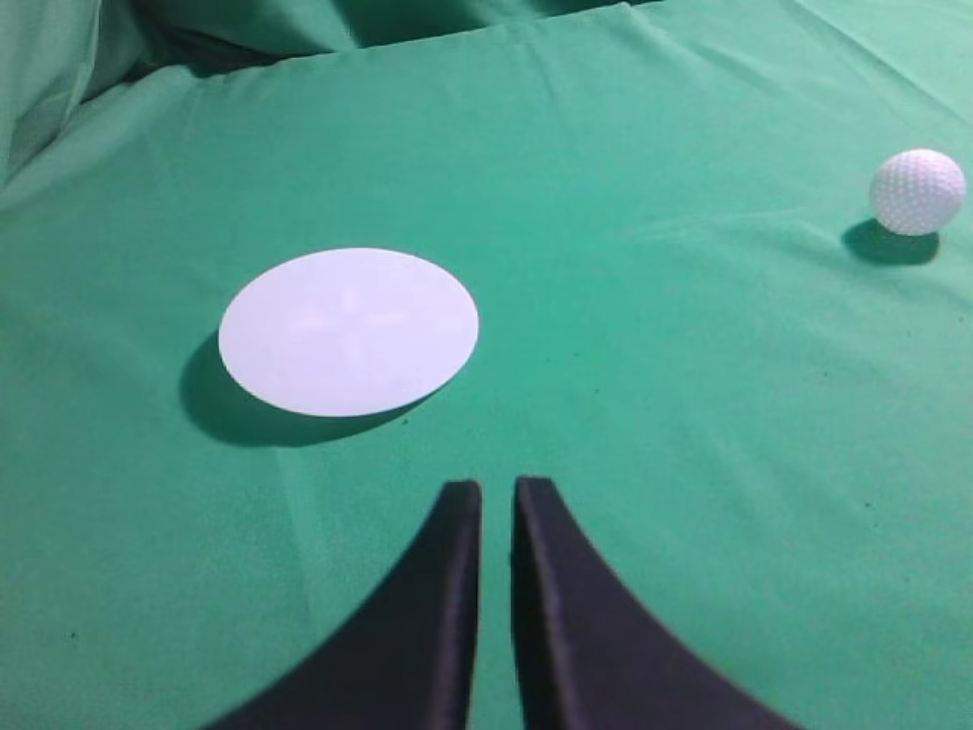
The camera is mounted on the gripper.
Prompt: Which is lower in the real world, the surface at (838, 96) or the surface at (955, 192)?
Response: The surface at (838, 96) is lower.

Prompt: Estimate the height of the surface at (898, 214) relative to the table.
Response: Its height is 20 mm.

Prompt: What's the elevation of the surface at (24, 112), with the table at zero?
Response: It's 37 mm up.

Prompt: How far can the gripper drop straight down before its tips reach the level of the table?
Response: The tips are 120 mm up.

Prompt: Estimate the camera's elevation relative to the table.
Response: The camera is at 222 mm.

